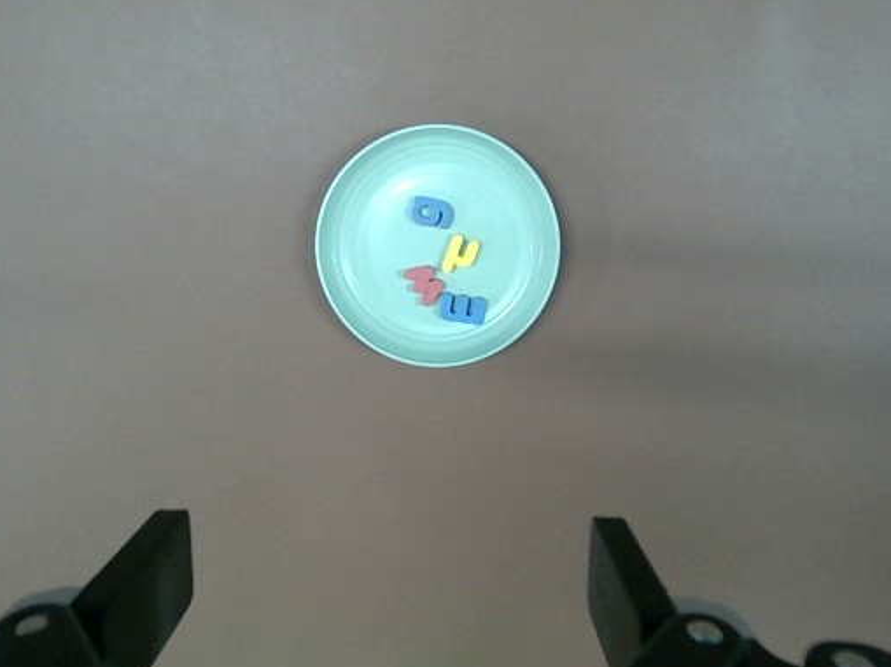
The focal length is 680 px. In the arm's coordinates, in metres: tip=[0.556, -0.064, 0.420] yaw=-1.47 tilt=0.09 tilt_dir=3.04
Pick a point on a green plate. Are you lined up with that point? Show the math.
Green plate: pixel (482, 195)
Where the gripper would land: (430, 284)
Offset right in the image ~ 0.044 m
Offset up in the image ~ 0.073 m
Image right, in the arm's axes = (cos(yaw), sin(yaw)) = (cos(-1.47), sin(-1.47)) = (0.101, -0.995)
Image up, in the arm's axes = (-sin(yaw), cos(yaw)) = (0.995, 0.101)
Move = offset right * image right + offset up * image up = 0.044 * (0.101, -0.995) + 0.073 * (0.995, 0.101) = (0.077, -0.036) m
New position = tip + move = (0.556, -0.064) + (0.077, -0.036) = (0.633, -0.100) m
Length of the move = sqrt(0.077**2 + (-0.036)**2) = 0.085 m
Lined up (within 0.02 m)? 0.085 >= 0.02, so no
